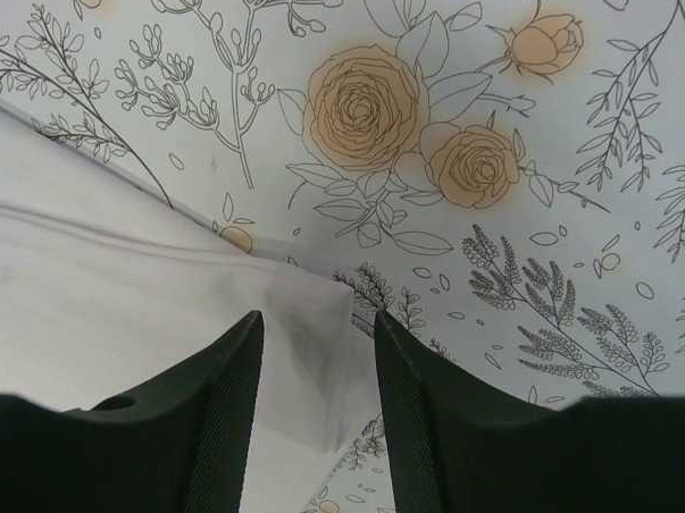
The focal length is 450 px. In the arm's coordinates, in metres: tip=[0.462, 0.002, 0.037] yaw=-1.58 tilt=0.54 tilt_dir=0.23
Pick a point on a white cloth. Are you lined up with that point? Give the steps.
White cloth: at (90, 288)
Going straight down, the gripper lands at: (326, 293)
Error right in the picture ~ -0.100 m
Error up in the picture ~ -0.006 m
Picture right, in the arm's axes = (cos(yaw), sin(yaw)) = (cos(-1.58), sin(-1.58)) = (-0.009, -1.000)
Picture up, in the arm's axes = (-sin(yaw), cos(yaw)) = (1.000, -0.009)
Move = error right * picture right + error up * picture up = -0.100 * (-0.009, -1.000) + (-0.006) * (1.000, -0.009) = (-0.005, 0.100) m
Target = tip + move = (0.462, 0.002) + (-0.005, 0.100) = (0.457, 0.102) m
Distance to move = sqrt((-0.005)**2 + 0.100**2) = 0.100 m
Lined up (within 0.02 m)? 0.100 >= 0.02, so no
